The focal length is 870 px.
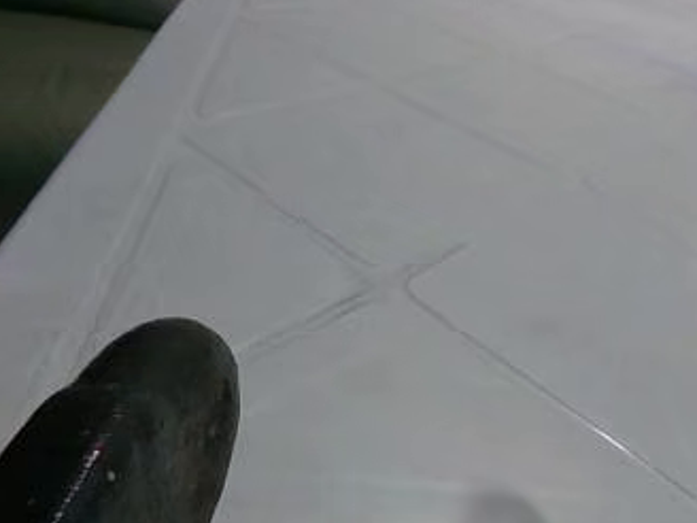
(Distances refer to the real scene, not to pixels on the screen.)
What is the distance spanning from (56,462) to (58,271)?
16.3 centimetres

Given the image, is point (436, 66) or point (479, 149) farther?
point (436, 66)

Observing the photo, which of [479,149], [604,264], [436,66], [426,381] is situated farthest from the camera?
[436,66]

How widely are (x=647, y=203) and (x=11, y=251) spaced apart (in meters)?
0.214

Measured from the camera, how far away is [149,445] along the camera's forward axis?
76 mm

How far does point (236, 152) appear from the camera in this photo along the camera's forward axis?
1.006 feet

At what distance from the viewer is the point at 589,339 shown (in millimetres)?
225

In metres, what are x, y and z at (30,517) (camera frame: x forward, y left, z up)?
(0.065, 0.023, -0.019)

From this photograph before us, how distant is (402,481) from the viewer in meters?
0.171

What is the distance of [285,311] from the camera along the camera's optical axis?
0.723 feet

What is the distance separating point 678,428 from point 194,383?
0.143 meters

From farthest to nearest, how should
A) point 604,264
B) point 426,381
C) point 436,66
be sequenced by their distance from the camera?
1. point 436,66
2. point 604,264
3. point 426,381

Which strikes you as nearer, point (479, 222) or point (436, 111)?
point (479, 222)

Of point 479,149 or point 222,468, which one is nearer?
point 222,468

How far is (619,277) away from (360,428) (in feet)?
0.372

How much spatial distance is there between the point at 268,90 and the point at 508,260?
15.3 centimetres

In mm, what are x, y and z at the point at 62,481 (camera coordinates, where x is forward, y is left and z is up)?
(68, 22, -17)

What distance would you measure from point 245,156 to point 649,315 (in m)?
0.146

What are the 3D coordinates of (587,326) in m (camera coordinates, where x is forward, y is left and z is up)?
(0.231, -0.065, -0.018)

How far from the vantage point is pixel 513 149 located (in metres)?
0.344

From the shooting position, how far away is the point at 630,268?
26.5cm

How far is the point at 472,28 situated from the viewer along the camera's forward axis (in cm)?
51.1

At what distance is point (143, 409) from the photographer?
79 millimetres
